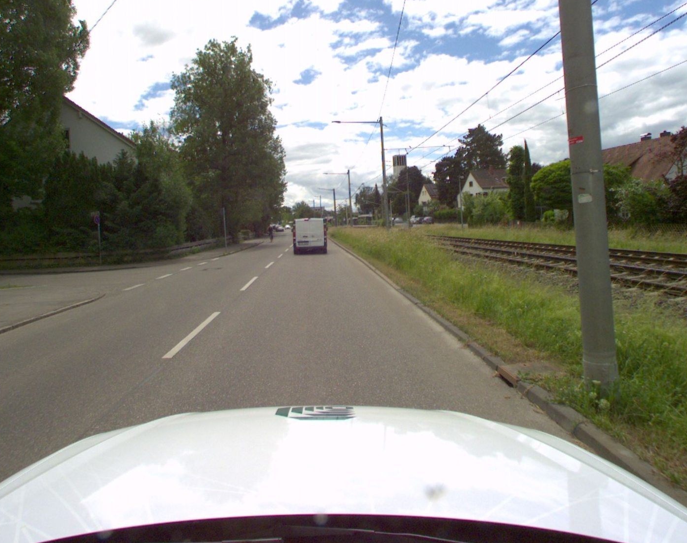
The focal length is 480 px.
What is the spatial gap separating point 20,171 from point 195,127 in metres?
15.0

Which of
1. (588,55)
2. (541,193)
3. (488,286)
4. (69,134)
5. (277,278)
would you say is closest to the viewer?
(588,55)

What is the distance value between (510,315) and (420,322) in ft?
4.51

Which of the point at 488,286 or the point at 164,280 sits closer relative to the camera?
the point at 488,286

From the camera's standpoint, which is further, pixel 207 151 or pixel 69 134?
pixel 207 151

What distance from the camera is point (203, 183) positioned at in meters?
39.4

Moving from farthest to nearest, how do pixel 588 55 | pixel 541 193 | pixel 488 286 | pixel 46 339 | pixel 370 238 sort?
1. pixel 541 193
2. pixel 370 238
3. pixel 488 286
4. pixel 46 339
5. pixel 588 55

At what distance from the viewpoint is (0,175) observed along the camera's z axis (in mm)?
24234

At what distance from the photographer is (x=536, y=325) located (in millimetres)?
6141

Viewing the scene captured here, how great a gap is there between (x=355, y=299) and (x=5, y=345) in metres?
6.01

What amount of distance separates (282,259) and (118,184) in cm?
1262

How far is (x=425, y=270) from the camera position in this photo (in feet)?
39.6

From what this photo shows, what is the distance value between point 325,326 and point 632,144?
186 feet

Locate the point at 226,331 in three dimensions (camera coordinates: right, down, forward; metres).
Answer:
(-1.73, 0.85, 6.96)

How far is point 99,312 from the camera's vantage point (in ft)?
30.7

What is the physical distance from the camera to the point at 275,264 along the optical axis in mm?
18510

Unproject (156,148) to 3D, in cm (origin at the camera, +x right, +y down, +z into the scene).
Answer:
(-1128, -723, 2710)

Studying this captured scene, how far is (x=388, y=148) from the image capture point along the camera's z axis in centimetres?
3530

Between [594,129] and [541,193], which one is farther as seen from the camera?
[541,193]

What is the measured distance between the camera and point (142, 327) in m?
7.59

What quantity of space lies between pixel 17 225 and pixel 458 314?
26.8 metres

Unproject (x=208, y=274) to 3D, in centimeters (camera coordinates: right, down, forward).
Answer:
(-472, 8, 1624)

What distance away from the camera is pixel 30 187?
85.3 ft
